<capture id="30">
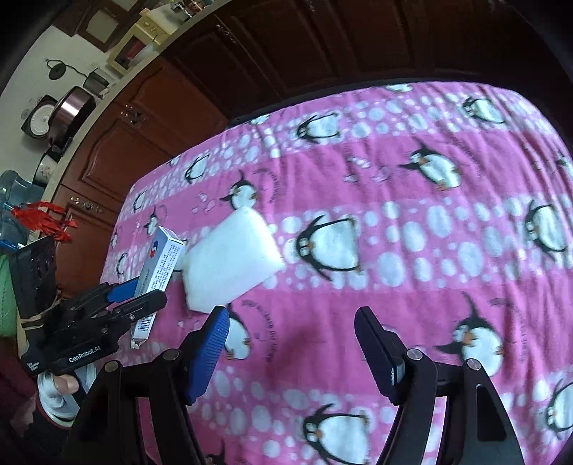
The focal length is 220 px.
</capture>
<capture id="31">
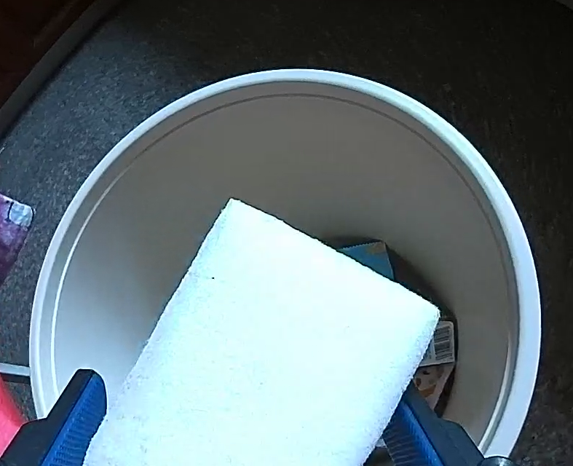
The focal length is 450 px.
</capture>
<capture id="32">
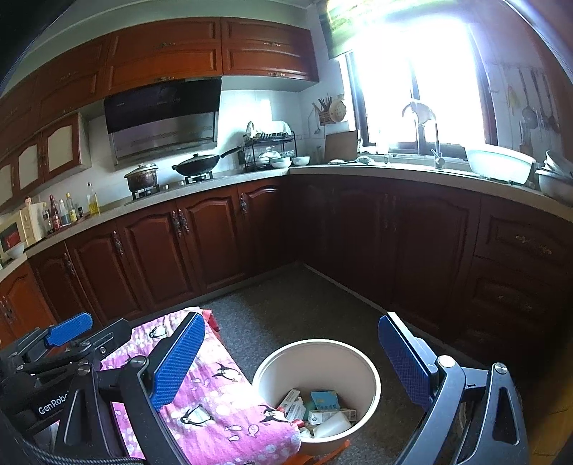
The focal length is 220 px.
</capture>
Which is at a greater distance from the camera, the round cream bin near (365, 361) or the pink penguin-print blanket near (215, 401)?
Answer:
The round cream bin.
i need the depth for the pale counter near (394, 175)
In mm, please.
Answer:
About 812 millimetres.
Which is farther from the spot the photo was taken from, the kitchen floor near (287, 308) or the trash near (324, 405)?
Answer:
The kitchen floor.
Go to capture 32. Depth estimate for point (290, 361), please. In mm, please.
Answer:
About 512 millimetres.
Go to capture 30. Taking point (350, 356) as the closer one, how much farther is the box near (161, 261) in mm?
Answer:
About 39 millimetres.
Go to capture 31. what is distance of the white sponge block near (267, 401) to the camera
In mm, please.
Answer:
About 96 millimetres.
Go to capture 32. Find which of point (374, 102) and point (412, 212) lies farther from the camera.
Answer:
Point (374, 102).
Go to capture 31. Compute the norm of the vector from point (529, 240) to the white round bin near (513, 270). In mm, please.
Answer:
About 473 millimetres.
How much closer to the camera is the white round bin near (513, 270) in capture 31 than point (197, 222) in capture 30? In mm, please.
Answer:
76 millimetres.
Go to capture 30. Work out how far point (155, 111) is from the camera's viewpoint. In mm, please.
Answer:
About 745 millimetres.
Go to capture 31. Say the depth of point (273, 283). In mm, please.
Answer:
About 106 millimetres.
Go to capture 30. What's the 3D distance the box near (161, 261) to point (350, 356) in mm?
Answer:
About 171 millimetres.
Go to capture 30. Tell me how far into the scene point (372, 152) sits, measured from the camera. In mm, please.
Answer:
About 173 millimetres.
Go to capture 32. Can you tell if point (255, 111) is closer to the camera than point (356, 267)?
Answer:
No.
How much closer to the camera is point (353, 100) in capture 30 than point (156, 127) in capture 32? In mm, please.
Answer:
1084 millimetres.
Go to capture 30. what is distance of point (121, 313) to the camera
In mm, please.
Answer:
About 141 millimetres.
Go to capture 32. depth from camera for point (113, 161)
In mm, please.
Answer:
About 1212 millimetres.
